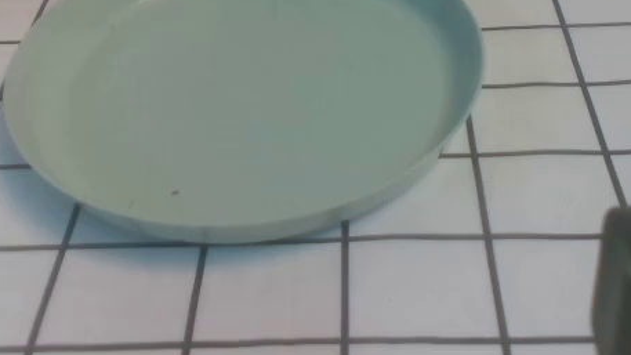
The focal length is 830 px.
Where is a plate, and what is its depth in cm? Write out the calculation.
Location: (243, 87)
Edges: (4, 87), (478, 87)
Size in pixels = 478 - 4 = 474 px
Real size ≈ 18.7 cm
Depth = focal length × real size / size in pixels = 830 × 18.7 / 474 = 32.7 cm
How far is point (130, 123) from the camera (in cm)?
33.7
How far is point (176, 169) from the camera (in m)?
0.317
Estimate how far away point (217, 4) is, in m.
0.394
